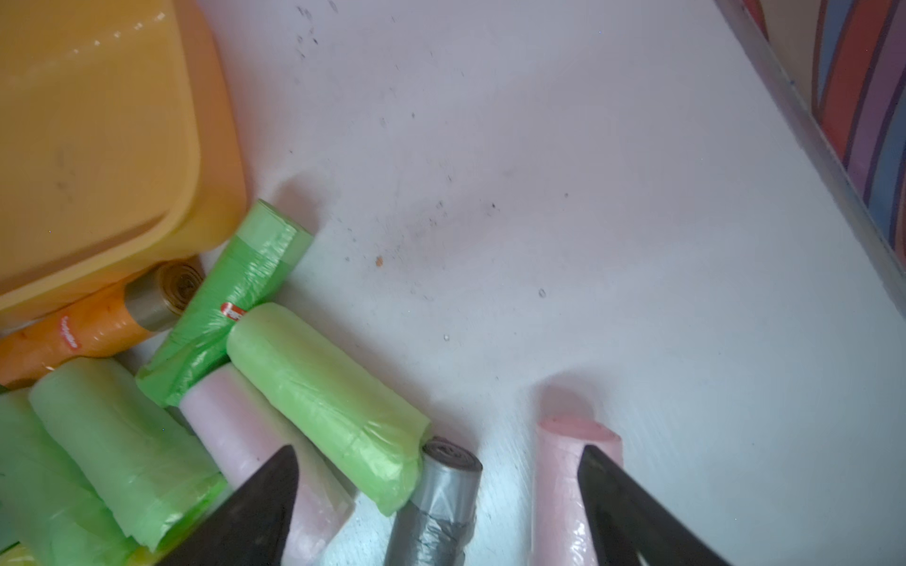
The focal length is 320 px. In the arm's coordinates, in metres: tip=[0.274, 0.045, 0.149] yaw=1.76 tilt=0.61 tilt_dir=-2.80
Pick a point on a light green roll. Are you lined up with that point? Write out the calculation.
Light green roll: pixel (363, 425)
Spot straight below the gripper: (459, 384)
Error right in the image ~ -0.058 m
Error up in the image ~ -0.018 m
Image right, in the arm's axes = (cos(yaw), sin(yaw)) = (cos(1.76), sin(1.76)) = (-0.188, 0.982)
Image up, in the arm's axes = (-sin(yaw), cos(yaw)) = (-0.982, -0.188)
Move = error right * image right + error up * image up = -0.058 * (-0.188, 0.982) + (-0.018) * (-0.982, -0.188) = (0.029, -0.054) m
New position = tip + move = (0.274, 0.045) + (0.029, -0.054) = (0.303, -0.009) m
Distance to move = sqrt(0.029**2 + (-0.054)**2) = 0.061 m
Lined up (within 0.02 m)? 0.061 >= 0.02, so no
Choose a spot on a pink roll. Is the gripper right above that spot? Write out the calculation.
Pink roll: pixel (561, 539)
Spot straight below the gripper: (459, 384)
Error right in the image ~ 0.061 m
Error up in the image ~ -0.075 m
Image right, in the arm's axes = (cos(yaw), sin(yaw)) = (cos(1.76), sin(1.76)) = (-0.188, 0.982)
Image up, in the arm's axes = (-sin(yaw), cos(yaw)) = (-0.982, -0.188)
Move = error right * image right + error up * image up = 0.061 * (-0.188, 0.982) + (-0.075) * (-0.982, -0.188) = (0.062, 0.074) m
New position = tip + move = (0.274, 0.045) + (0.062, 0.074) = (0.336, 0.119) m
Distance to move = sqrt(0.062**2 + 0.074**2) = 0.097 m
Lined up (within 0.02 m)? 0.097 >= 0.02, so no
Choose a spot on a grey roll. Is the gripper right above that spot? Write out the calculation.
Grey roll: pixel (435, 521)
Spot straight below the gripper: (459, 384)
Error right in the image ~ -0.014 m
Error up in the image ~ -0.071 m
Image right, in the arm's axes = (cos(yaw), sin(yaw)) = (cos(1.76), sin(1.76)) = (-0.188, 0.982)
Image up, in the arm's axes = (-sin(yaw), cos(yaw)) = (-0.982, -0.188)
Move = error right * image right + error up * image up = -0.014 * (-0.188, 0.982) + (-0.071) * (-0.982, -0.188) = (0.072, 0.000) m
New position = tip + move = (0.274, 0.045) + (0.072, 0.000) = (0.346, 0.045) m
Distance to move = sqrt(0.072**2 + 0.000**2) = 0.072 m
Lined up (within 0.02 m)? 0.072 >= 0.02, so no
